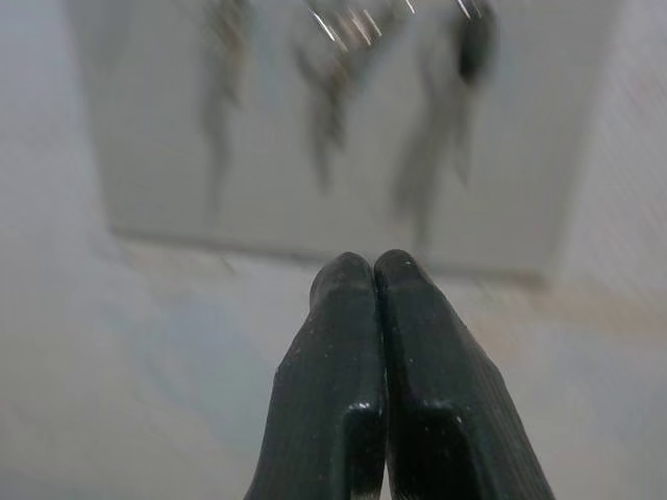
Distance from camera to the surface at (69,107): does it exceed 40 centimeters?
no

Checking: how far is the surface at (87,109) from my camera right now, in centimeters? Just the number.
25.9

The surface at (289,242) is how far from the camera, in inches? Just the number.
10.3

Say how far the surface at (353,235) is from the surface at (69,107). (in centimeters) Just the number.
19.5

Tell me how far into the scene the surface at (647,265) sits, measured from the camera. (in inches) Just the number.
8.8

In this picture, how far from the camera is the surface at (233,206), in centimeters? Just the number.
26.1

